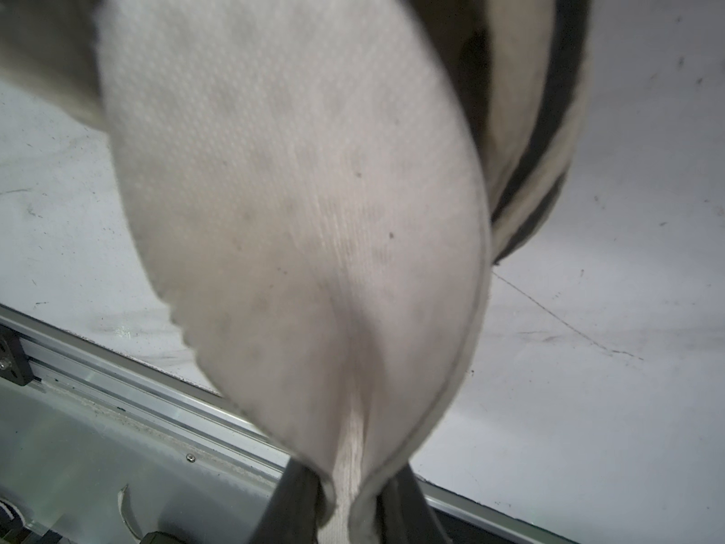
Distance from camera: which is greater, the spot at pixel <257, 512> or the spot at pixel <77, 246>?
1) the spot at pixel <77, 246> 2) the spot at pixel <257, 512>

2)

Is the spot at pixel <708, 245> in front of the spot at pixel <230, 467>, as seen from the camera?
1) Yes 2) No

1)

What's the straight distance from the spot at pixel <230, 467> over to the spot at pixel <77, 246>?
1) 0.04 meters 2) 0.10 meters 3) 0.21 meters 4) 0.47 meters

3)

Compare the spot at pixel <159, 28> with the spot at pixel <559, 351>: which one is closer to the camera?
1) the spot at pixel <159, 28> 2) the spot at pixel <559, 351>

1)

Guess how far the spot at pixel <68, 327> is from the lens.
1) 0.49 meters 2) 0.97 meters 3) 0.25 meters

3)

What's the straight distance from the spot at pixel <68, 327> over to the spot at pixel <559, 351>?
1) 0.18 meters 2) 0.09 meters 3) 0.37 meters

3)

